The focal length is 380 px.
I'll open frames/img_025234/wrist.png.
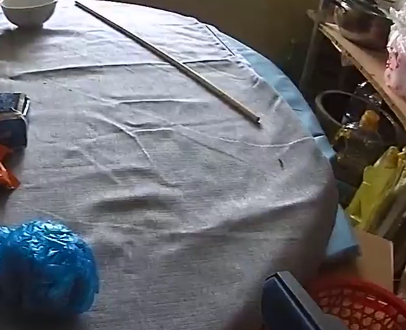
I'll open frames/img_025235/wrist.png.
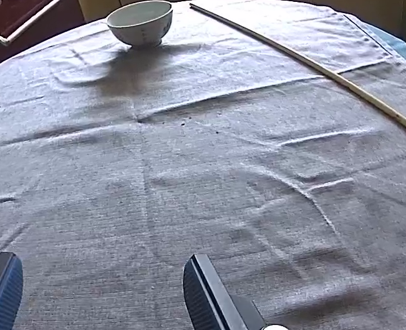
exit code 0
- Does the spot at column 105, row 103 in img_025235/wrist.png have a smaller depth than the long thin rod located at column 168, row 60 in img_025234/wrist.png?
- Yep
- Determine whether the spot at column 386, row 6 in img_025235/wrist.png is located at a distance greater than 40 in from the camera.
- Yep
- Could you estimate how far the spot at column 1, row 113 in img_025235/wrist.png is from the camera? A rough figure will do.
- 21 in
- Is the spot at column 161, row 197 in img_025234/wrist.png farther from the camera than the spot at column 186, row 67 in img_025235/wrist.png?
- Nope
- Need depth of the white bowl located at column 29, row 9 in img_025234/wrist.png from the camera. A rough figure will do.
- 24 in
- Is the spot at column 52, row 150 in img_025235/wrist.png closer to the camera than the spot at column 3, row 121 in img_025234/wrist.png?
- Nope
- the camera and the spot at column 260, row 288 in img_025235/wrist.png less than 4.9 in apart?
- Nope
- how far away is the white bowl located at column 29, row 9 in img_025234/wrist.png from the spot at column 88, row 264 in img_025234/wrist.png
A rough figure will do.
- 22 in
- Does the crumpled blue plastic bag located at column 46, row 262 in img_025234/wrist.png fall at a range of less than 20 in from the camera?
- Yep
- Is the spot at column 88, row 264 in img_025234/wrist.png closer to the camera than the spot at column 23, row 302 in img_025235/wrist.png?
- Yep
